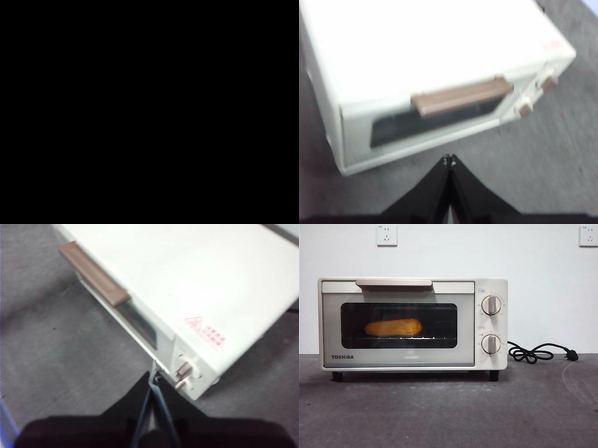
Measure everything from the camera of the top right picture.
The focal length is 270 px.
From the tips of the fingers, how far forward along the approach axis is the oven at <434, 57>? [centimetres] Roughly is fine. About 22 cm
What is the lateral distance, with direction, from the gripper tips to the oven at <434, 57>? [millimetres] Left 19 mm
